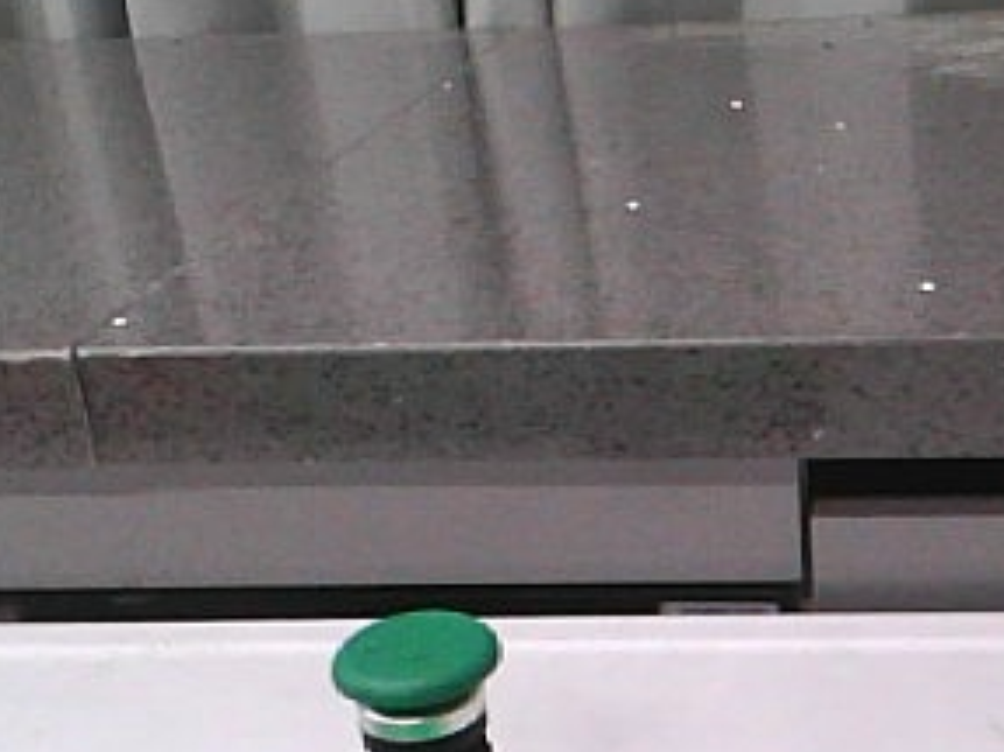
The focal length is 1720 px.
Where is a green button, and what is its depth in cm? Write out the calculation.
Position in the image: (418, 662)
Edge pixels: (332, 673), (499, 652)
Apparent size = √((499 − 332)² + (673 − 652)²) = 168 px
Real size ≈ 3.7 cm
Depth = focal length × real size / apparent size = 1720 × 3.7 / 168 = 37.9 cm
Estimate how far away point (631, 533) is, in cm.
56.7
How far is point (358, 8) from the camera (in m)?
1.038
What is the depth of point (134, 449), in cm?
54.8
